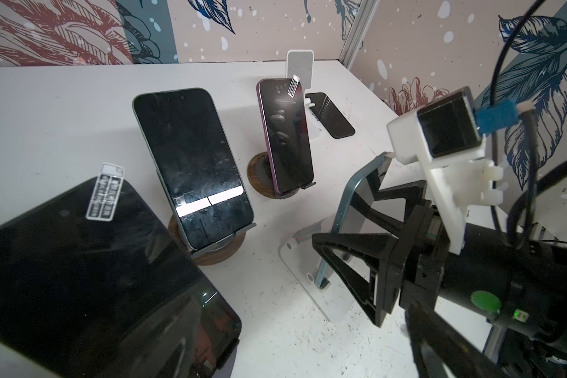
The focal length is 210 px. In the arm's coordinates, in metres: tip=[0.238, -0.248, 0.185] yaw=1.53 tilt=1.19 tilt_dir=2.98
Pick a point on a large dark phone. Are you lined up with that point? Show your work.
Large dark phone: at (177, 116)
Where the gripper would land if lowered vertically: (250, 348)
Offset right in the image: about -0.110 m
Offset up in the image: about 0.160 m
Image right, in the arm's axes = (cos(yaw), sin(yaw)) = (cos(1.53), sin(1.53)) = (0.041, 0.999)
Image up, in the arm's axes = (-sin(yaw), cos(yaw)) = (-0.999, 0.041)
Move = offset right * image right + offset up * image up = -0.110 * (0.041, 0.999) + 0.160 * (-0.999, 0.041) = (-0.164, -0.103) m
Goal = tip + move = (0.238, -0.248) + (-0.164, -0.103) = (0.074, -0.351) m
Length of the move = sqrt((-0.164)^2 + (-0.103)^2) = 0.194 m
Lined up (within 0.02 m)? 0.194 >= 0.02, so no
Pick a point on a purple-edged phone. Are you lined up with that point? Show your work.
Purple-edged phone: at (282, 106)
Where the gripper would land if lowered vertically: (250, 348)
Offset right in the image: about -0.007 m (measured parallel to the ground, though from here the point appears right of the landing spot)
Offset up in the image: about 0.242 m
Image right, in the arm's axes = (cos(yaw), sin(yaw)) = (cos(1.53), sin(1.53)) = (0.041, 0.999)
Image up, in the arm's axes = (-sin(yaw), cos(yaw)) = (-0.999, 0.041)
Move = offset right * image right + offset up * image up = -0.007 * (0.041, 0.999) + 0.242 * (-0.999, 0.041) = (-0.242, 0.003) m
Goal = tip + move = (0.238, -0.248) + (-0.242, 0.003) = (-0.004, -0.245) m
Length of the move = sqrt((-0.242)^2 + 0.003^2) = 0.242 m
Lined up (within 0.02 m)? 0.242 >= 0.02, so no
